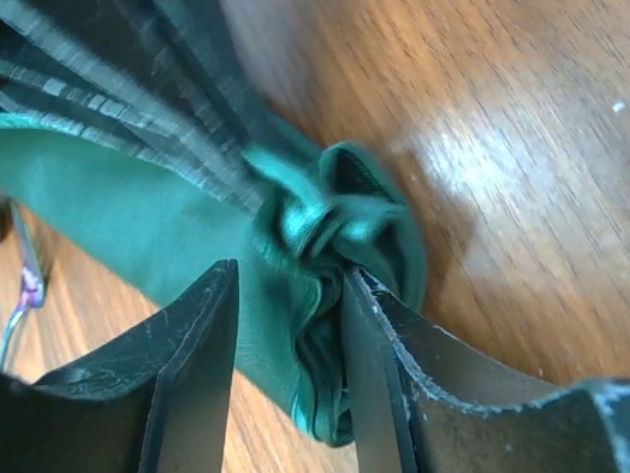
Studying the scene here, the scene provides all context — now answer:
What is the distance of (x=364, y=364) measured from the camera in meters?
0.103

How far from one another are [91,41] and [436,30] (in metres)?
0.083

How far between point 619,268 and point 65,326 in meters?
0.236

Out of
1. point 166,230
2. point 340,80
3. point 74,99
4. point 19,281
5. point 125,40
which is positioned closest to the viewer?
point 125,40

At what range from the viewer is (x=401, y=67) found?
14.3 cm

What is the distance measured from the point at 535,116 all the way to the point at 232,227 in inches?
3.73

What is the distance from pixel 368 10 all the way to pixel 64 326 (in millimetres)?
205

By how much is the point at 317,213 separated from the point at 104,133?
6.4 centimetres

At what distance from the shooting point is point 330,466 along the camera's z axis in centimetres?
16.8

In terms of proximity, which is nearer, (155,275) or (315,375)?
(315,375)

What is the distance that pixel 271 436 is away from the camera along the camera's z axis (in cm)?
18.2

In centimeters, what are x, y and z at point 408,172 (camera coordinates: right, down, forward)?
(2.4, -1.7, 14.4)

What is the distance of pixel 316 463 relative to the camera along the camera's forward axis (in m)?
0.171

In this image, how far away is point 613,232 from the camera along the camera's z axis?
0.382ft

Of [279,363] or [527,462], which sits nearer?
[527,462]

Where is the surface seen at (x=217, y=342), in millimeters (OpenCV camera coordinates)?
(-19, 20, 107)

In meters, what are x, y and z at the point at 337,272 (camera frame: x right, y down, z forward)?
(0.005, 0.009, 0.139)

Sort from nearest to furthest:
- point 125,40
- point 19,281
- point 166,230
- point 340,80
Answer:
point 125,40
point 340,80
point 166,230
point 19,281

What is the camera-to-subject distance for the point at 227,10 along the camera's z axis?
0.593 feet

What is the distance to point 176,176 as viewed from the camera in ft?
0.615

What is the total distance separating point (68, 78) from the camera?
0.122m

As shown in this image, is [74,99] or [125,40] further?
[74,99]
